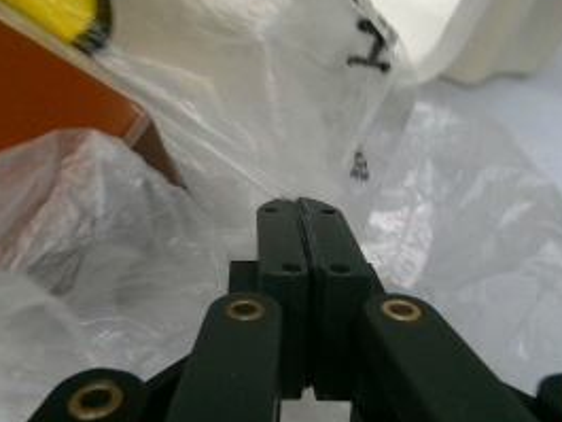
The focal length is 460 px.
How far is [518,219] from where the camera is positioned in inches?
4.97

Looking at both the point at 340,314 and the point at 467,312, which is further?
the point at 467,312

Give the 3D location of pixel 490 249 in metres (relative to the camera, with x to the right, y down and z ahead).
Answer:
(0.053, 0.010, 0.120)

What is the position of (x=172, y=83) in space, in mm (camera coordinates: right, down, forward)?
(-36, -42, 152)

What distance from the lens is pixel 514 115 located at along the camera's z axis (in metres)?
0.156

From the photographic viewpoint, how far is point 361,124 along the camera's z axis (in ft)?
0.447

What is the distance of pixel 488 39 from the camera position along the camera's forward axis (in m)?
0.137

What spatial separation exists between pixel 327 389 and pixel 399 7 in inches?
5.98

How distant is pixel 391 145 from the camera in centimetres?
14.0

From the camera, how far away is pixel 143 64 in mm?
157

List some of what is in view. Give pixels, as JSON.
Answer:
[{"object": "film", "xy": [359, 166]}]

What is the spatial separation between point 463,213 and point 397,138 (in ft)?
0.100

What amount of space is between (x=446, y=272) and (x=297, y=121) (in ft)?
0.196

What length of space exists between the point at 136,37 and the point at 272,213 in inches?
3.99

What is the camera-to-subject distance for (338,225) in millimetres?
91

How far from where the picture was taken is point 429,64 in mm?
129

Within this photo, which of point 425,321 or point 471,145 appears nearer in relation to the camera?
point 425,321

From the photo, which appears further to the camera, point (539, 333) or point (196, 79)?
point (196, 79)
